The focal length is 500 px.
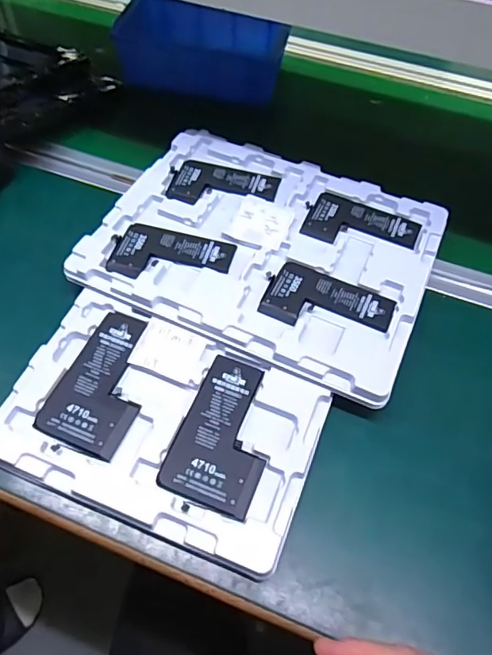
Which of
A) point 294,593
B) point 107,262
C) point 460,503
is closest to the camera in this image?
point 294,593

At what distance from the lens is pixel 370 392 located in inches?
13.99

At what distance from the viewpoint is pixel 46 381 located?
1.205 ft

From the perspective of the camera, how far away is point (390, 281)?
1.347 ft

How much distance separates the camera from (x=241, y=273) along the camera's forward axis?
0.413 metres

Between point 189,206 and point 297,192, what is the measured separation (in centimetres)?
10.4

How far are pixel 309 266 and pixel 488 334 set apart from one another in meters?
0.165

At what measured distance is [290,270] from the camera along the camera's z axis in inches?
16.37

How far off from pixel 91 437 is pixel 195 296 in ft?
0.432

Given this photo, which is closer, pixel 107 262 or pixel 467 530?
pixel 467 530

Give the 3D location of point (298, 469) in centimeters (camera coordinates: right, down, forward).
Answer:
(3.6, 9.7, 33.7)

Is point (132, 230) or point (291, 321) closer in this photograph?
point (291, 321)

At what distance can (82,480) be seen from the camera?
1.077ft

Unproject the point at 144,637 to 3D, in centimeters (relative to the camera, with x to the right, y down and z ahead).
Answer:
(-11.1, 34.0, 54.4)

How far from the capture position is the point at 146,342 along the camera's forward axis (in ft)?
1.270

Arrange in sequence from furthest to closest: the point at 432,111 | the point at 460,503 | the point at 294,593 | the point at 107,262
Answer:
the point at 432,111 > the point at 107,262 > the point at 460,503 > the point at 294,593

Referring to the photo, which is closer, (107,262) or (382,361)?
(382,361)

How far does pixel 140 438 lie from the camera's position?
1.136 ft

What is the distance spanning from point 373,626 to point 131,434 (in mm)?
198

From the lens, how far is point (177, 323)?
39.1 centimetres

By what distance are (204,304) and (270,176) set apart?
17.1 cm

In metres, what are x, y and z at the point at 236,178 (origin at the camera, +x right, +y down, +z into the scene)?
(-0.009, -0.144, 0.480)
